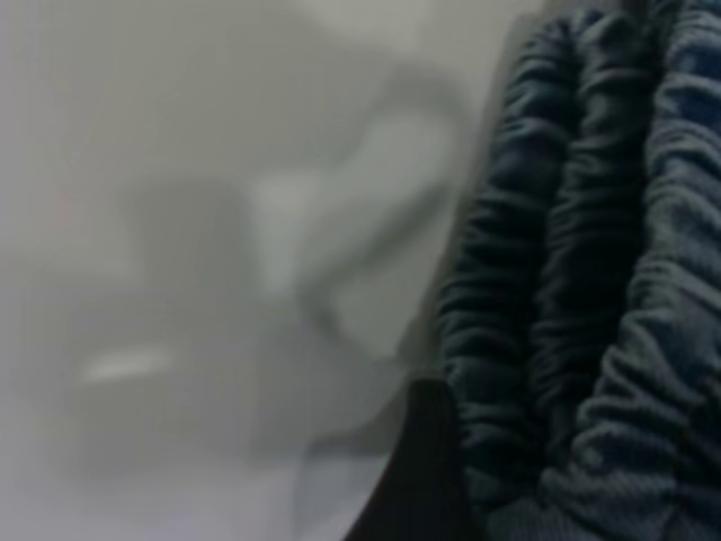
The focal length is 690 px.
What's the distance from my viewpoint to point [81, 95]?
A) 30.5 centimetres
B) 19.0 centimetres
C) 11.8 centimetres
C
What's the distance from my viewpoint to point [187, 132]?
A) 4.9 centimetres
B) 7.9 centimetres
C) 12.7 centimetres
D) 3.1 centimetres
C
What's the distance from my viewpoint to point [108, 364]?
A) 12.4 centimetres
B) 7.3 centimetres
A
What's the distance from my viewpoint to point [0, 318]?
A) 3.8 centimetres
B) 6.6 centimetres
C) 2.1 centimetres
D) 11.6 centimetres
D
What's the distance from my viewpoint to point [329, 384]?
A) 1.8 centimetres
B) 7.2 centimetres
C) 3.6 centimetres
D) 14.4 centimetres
D
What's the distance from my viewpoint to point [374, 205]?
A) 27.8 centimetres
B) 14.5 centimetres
B
